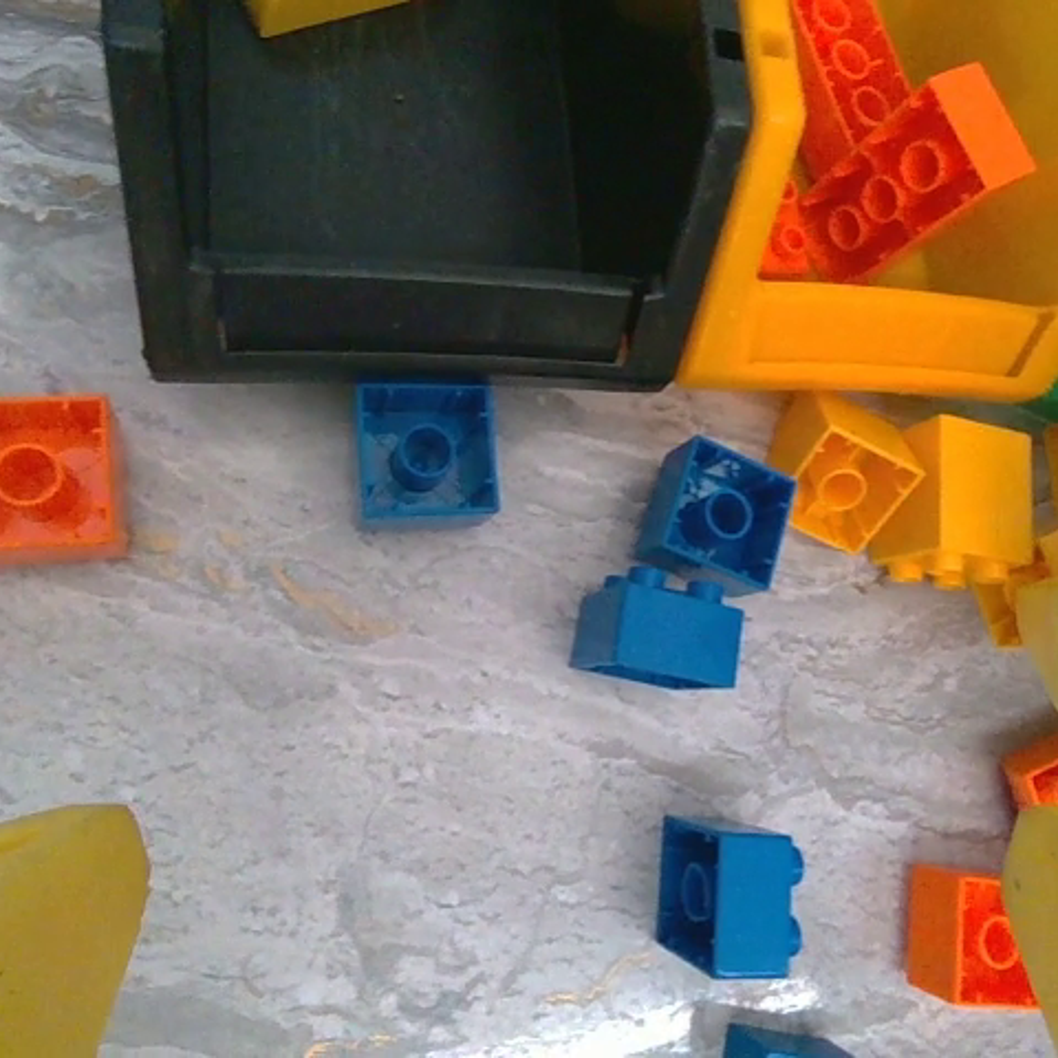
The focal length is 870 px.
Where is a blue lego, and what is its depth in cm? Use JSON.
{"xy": [728, 893], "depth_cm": 19.4}
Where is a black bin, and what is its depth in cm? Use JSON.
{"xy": [419, 199], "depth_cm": 23.2}
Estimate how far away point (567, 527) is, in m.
0.232
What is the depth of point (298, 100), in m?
0.227
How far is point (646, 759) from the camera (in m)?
0.227
